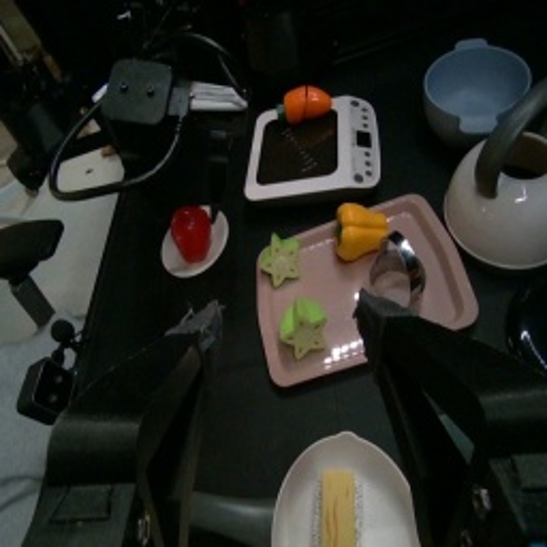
quick q: the blue bowl at column 475, row 86 under 9 inches from the cam? -> no
I want to know how far the white kettle at column 503, row 193 is from the white scale at column 313, row 146. Roughly is fine. Tell me briefly. -> Estimated: 9 inches.
What's the as-the-crow-flies distance from the blue bowl at column 475, row 86 to pixel column 336, row 458? Roughly is fine. Tell me briefly. -> About 16 inches, straight-line.
How far away from the viewer does the white scale at column 313, row 146 sit? Roughly is fine. Tell me briefly. -> Looks like 18 inches.
